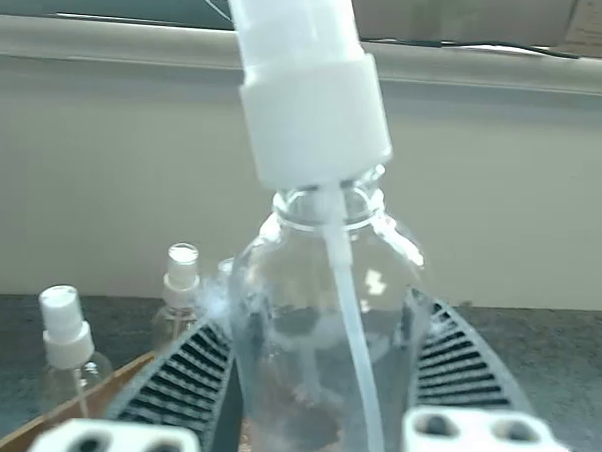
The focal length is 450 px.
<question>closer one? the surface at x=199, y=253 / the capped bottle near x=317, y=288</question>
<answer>the capped bottle near x=317, y=288</answer>
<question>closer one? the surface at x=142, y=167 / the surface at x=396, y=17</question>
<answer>the surface at x=396, y=17</answer>
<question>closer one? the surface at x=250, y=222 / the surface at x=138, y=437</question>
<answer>the surface at x=138, y=437</answer>
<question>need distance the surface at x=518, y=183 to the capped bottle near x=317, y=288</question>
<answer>16.5in</answer>
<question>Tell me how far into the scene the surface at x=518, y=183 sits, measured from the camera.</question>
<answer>17.4in</answer>
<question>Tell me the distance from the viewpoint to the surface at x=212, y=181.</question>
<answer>16.9in</answer>
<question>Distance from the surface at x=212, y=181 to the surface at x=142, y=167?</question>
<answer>2.6in</answer>
